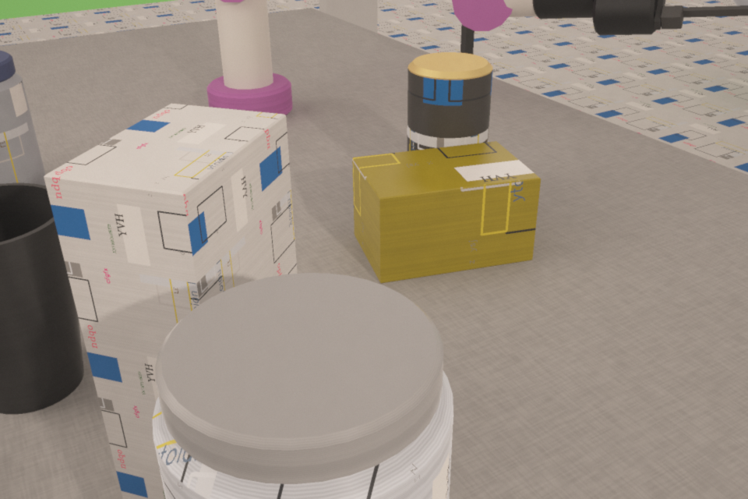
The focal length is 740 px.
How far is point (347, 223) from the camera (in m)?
0.607
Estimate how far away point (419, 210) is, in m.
0.504
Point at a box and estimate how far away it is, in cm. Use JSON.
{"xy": [166, 248], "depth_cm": 27.1}
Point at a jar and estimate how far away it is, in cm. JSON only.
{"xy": [304, 394], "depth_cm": 18.8}
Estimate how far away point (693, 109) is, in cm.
275.0
